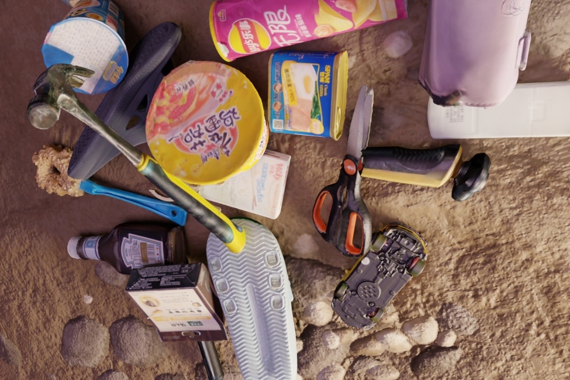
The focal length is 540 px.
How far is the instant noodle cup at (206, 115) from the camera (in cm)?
64.3
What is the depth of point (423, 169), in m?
0.597
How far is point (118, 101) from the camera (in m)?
0.667
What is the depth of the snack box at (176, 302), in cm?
76.5
